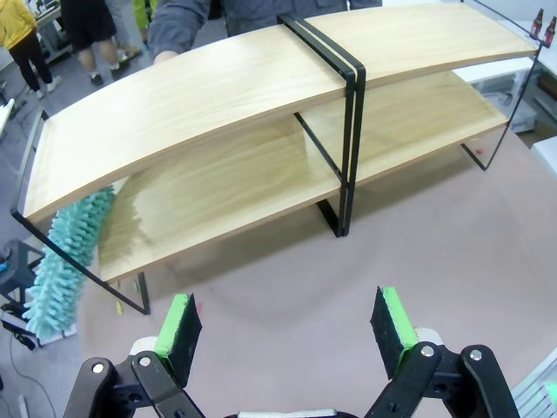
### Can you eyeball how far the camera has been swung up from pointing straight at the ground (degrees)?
33

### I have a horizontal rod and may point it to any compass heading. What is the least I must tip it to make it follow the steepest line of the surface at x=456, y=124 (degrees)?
1

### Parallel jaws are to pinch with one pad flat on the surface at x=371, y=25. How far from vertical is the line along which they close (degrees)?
1

